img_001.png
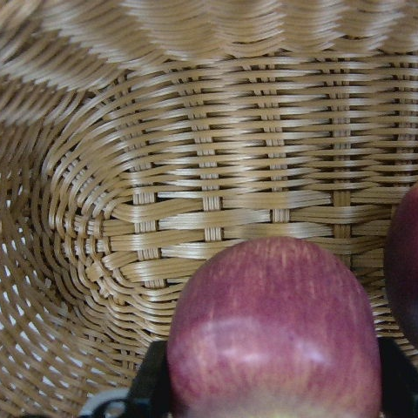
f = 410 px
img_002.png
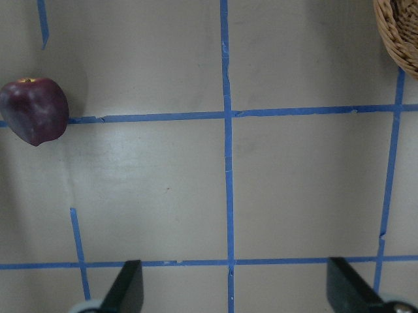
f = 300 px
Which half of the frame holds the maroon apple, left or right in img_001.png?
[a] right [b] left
[a]
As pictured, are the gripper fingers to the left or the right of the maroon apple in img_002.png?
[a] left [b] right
[b]
